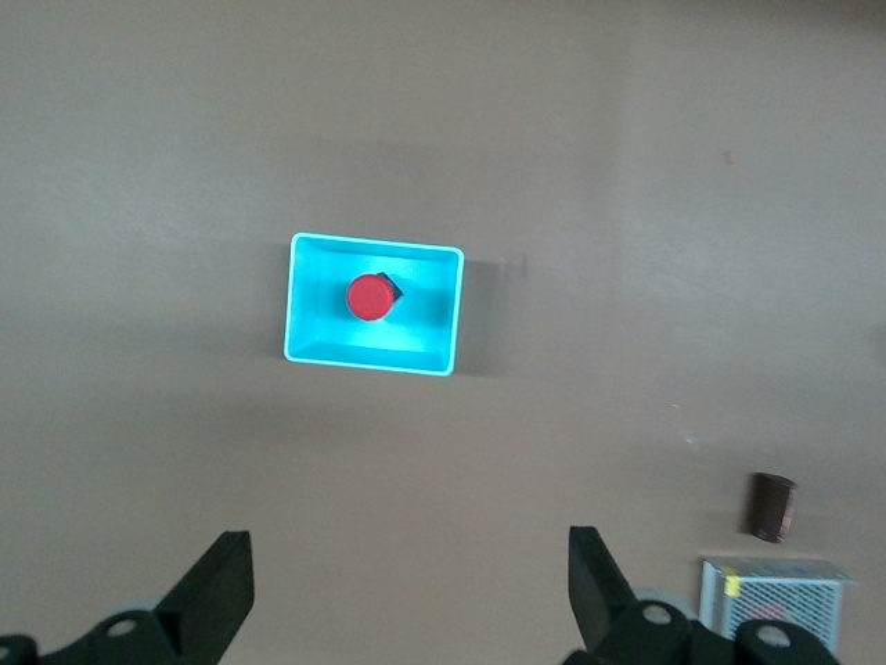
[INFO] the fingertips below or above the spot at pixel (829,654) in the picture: Above.
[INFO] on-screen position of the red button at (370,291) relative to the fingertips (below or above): Above.
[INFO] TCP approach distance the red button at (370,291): 28.9 centimetres.
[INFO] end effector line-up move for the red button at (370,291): Left 5.4 centimetres; up 7.6 centimetres.
